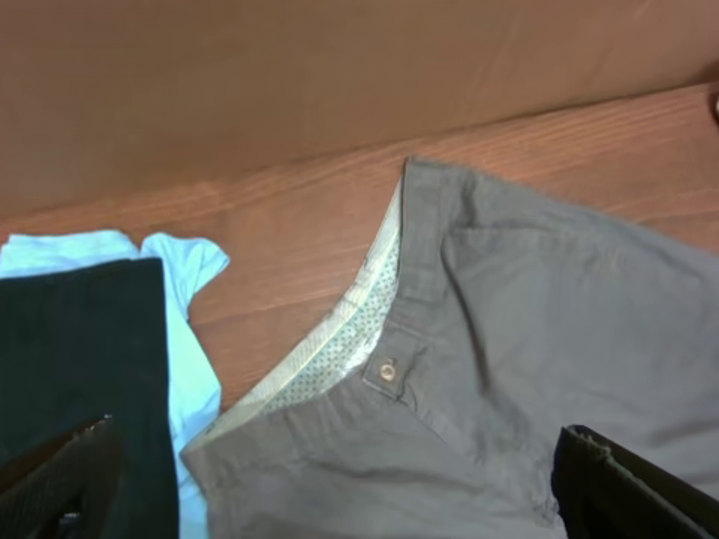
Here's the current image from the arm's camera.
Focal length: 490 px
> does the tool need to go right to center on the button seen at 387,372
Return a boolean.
True
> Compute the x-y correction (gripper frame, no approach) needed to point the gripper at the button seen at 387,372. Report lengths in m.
0.045 to the right, then 0.227 down
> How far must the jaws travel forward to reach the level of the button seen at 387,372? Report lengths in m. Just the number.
0.314
